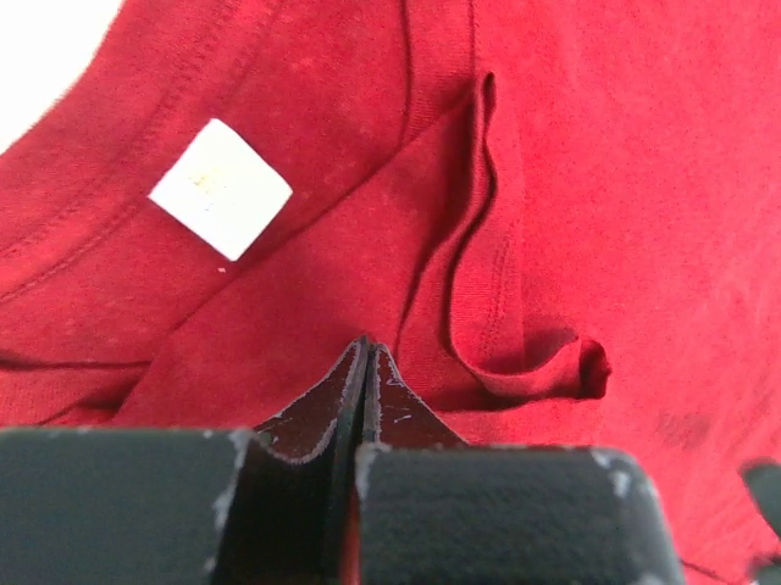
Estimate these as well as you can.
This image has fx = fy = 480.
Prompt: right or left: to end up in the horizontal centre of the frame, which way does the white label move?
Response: right

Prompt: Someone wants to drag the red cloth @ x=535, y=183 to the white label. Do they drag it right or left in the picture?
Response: left

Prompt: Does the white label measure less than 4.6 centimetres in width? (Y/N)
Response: Y

